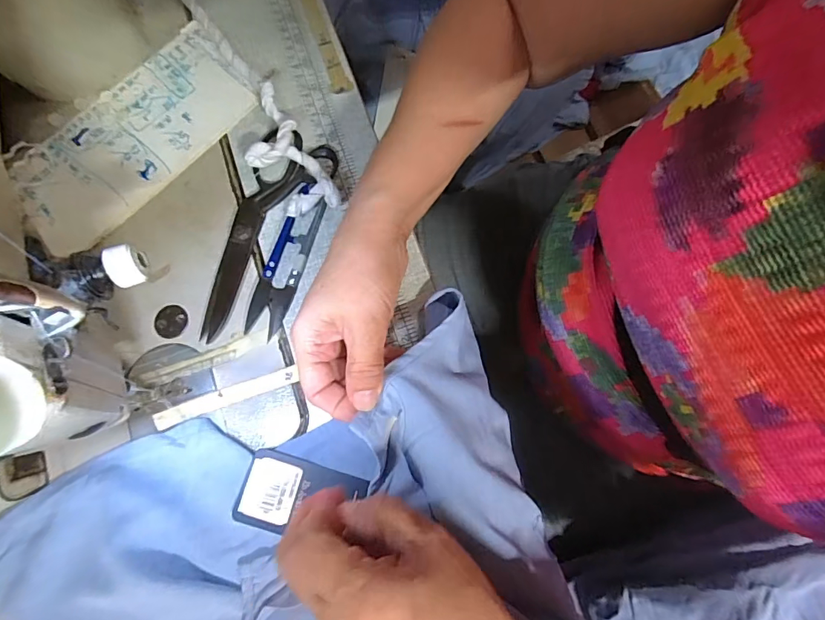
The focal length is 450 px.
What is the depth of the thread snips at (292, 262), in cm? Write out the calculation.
Endpoints: (323, 201), (267, 340)
True size ≈ 11.0 cm
Size in the image = sqrt((323 - 267)^2 + (340 - 201)^2) = 150 px
Depth = focal length * true size / size in the image = 450 * 11.0 / 150 = 33.0 cm
